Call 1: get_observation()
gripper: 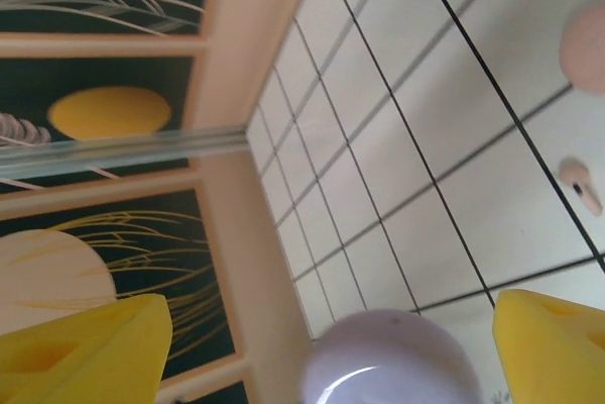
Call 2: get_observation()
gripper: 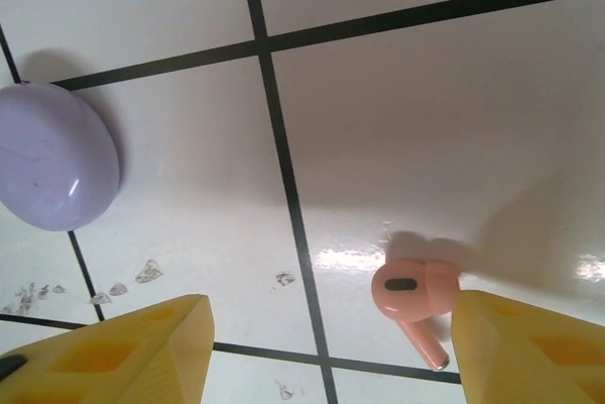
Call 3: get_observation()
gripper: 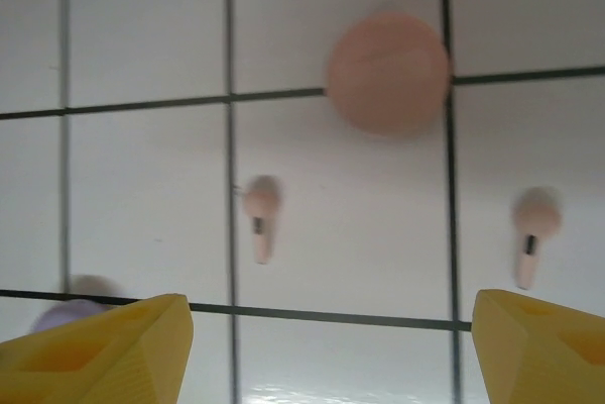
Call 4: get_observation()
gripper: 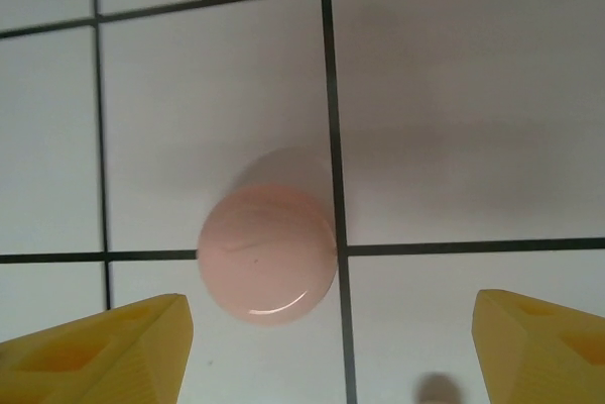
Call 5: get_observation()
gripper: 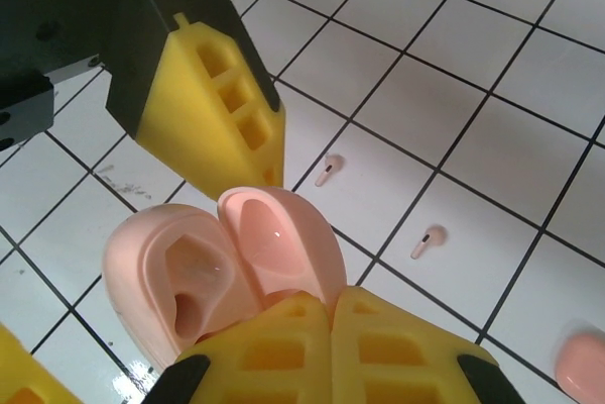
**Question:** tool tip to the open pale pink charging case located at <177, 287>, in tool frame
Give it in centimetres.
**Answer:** Travel 3.4 centimeters to the left, 1.0 centimeters up and 0.2 centimeters back.

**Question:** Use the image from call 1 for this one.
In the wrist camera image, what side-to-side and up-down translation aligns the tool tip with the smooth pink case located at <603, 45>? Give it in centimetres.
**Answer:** Correction is 15.0 centimeters to the right and 3.5 centimeters up.

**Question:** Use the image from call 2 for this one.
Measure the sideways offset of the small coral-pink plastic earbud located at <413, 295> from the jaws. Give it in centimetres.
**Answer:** I'd say 2.2 centimeters to the right.

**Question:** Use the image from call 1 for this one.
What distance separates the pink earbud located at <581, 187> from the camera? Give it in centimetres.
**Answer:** Roughly 24.5 centimeters.

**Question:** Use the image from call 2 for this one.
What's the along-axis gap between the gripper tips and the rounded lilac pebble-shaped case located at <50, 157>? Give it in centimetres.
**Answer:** Close to 4.2 centimeters.

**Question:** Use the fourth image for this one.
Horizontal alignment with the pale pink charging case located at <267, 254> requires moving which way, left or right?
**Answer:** I'm going with left.

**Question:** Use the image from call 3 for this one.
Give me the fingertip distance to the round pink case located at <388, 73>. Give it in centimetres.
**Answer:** Around 10.6 centimeters, I'd say.

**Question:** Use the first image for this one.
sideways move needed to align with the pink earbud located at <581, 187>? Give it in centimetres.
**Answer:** 15.8 centimeters to the right, roughly.

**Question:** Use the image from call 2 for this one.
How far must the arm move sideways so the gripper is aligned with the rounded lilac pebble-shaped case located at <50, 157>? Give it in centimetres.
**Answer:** It's 8.6 centimeters to the left.

